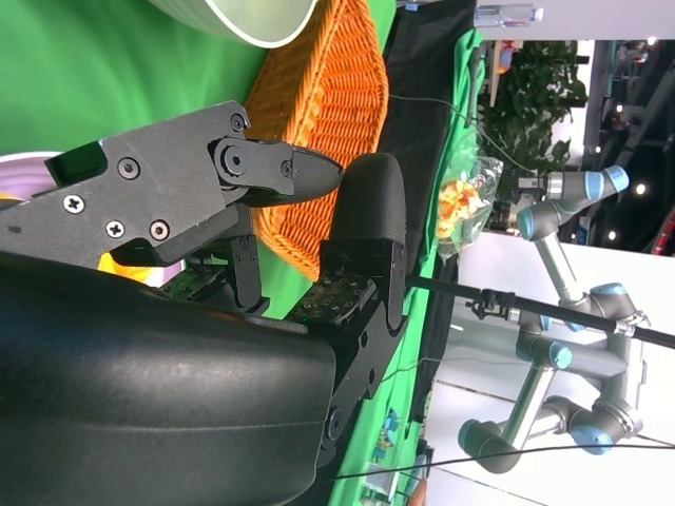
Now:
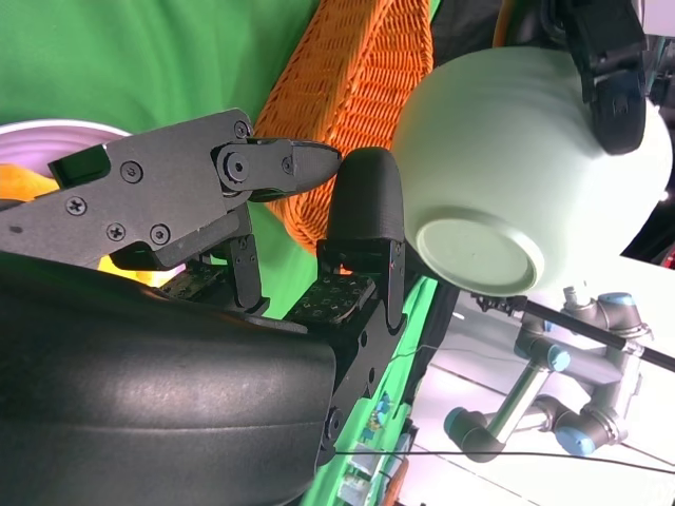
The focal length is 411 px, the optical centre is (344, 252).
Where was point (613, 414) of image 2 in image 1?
[625, 406]
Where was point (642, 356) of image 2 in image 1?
[637, 336]
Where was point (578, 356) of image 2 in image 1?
[580, 352]
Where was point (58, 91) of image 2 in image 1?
[35, 129]
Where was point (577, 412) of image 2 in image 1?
[589, 409]
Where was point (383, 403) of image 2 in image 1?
[391, 420]
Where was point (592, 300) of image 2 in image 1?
[584, 295]
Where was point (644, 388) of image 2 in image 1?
[651, 374]
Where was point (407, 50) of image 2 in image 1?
[362, 70]
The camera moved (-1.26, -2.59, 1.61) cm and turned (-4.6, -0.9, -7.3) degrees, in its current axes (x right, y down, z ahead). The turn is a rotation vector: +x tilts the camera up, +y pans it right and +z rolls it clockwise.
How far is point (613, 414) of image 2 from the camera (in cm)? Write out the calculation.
In image 1: (625, 406)
Lens distortion: small
Without the rotation = (625, 406) rotated by (4.6, 0.9, 7.3) degrees = (607, 405)
Parallax in y = 405 - 414 = -9 px, too small to triangulate
Depth ≈ 133.7 cm
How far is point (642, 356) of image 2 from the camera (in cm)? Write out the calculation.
In image 1: (637, 336)
Lens distortion: small
Without the rotation = (637, 336) rotated by (4.6, 0.9, 7.3) degrees = (631, 339)
Parallax in y = 339 - 356 = -17 px
Pixels from centre = 339 - 252 = 87 px
Depth = (focal length · move down - pixels from centre · move ahead) / parallax = (411 · (-2.59) - 87 · 1.61) / (-17) = (-1064.49 - 140.07) / (-17) = -1204.56 / (-17) = 70.9 cm
